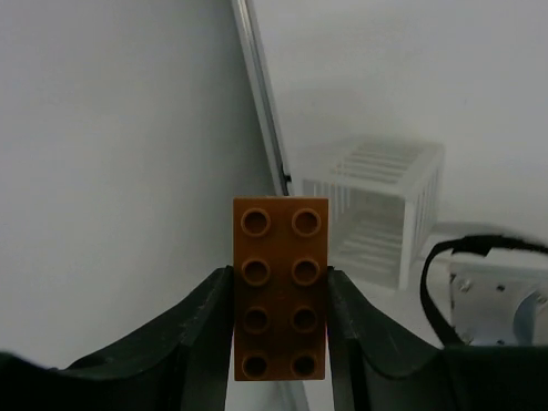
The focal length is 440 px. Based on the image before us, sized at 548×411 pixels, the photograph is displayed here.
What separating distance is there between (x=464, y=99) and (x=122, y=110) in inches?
11.43

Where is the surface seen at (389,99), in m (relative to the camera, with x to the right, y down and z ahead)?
(0.095, -0.087, 0.353)

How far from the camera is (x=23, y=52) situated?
334mm

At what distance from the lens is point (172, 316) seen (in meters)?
0.10

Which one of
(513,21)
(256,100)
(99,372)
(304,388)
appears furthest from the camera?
(304,388)

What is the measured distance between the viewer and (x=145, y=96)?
16.59 inches

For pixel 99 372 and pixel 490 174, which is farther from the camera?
pixel 490 174

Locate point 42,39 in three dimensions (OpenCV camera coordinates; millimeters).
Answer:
(-175, -126, 343)

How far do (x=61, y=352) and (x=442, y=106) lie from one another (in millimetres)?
370

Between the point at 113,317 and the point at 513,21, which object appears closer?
the point at 513,21

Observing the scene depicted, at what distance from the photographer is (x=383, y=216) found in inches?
15.66

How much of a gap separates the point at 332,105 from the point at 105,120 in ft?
0.65

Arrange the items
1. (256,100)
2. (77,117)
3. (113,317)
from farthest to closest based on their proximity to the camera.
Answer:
(256,100), (113,317), (77,117)

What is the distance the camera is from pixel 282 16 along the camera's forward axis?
37.3 centimetres

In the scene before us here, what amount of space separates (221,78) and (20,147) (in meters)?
0.23

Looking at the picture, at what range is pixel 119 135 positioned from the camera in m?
0.40

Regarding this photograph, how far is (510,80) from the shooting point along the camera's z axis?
300 millimetres

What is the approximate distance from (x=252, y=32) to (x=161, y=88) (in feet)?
0.34

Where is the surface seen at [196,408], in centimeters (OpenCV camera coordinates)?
(-1.6, 4.2, 9.0)

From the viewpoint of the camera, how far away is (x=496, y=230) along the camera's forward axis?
1.145ft

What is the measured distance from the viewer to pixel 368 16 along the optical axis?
0.34 meters

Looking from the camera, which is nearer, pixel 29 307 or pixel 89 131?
pixel 29 307

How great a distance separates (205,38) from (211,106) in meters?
0.07
